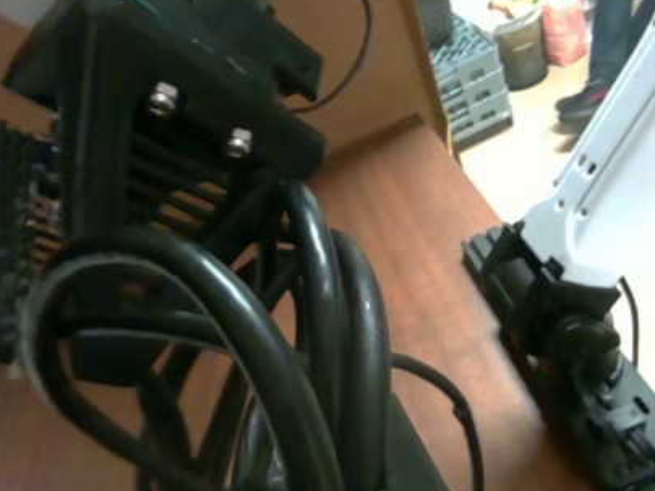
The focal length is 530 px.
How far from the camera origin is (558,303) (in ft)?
1.12

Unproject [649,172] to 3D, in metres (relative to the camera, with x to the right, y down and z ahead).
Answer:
(0.191, -0.043, 0.299)

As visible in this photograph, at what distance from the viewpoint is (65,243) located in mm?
114

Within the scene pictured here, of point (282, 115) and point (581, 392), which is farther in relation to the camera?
point (581, 392)

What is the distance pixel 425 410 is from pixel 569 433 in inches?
5.22

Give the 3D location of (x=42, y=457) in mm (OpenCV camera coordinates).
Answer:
(-352, 264, 678)

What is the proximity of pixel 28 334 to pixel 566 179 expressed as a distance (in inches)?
12.21

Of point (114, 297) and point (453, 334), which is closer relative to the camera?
point (114, 297)

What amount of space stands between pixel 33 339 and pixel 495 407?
43.8 centimetres

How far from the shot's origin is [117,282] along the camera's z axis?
0.11 meters

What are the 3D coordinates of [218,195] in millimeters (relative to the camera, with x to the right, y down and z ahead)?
(-28, -13, 136)

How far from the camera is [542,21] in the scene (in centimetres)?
222.3

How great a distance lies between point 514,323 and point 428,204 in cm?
36.2

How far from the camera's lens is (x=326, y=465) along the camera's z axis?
0.219ft

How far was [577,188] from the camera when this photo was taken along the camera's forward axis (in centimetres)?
31.7

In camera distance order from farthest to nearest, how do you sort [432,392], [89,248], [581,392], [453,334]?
1. [453,334]
2. [432,392]
3. [581,392]
4. [89,248]

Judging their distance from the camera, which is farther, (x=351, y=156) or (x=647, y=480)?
(x=351, y=156)

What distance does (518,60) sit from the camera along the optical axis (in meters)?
2.23

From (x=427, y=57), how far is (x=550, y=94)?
158.4 cm

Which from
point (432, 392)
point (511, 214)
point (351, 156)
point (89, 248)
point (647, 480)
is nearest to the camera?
point (89, 248)

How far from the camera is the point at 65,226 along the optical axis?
0.374 feet

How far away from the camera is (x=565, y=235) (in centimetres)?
32.3

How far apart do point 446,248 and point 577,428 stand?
0.907ft
